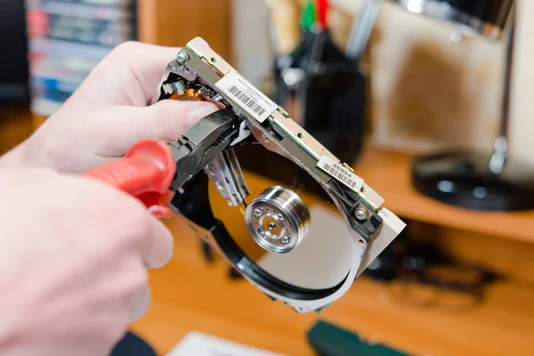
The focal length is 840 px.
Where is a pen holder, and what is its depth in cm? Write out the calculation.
Position in the image: (323, 93)
Edges: (302, 36), (353, 162)
Size in the image = √((353 - 302)² + (162 - 36)²) = 136 px
True size ≈ 10.3 cm
Distance from the camera = focal length · true size / size in the image = 840 · 10.3 / 136 = 63.6 cm
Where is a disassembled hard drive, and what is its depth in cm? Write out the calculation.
Position in the image: (272, 206)
Edges: (168, 67), (350, 286)
Size in the image = √((350 - 168)² + (286 - 67)²) = 285 px
True size ≈ 12.9 cm
Distance from the camera = focal length · true size / size in the image = 840 · 12.9 / 285 = 38.0 cm
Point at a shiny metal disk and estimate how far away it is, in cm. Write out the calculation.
Position in the image: (278, 220)
Edges: (263, 190), (292, 249)
Size in the image = √((292 - 263)² + (249 - 190)²) = 66 px
True size ≈ 3.0 cm
Distance from the camera = focal length · true size / size in the image = 840 · 3.0 / 66 = 38.2 cm
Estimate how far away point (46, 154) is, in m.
0.44
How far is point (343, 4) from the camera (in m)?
0.68
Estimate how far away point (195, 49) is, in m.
0.38
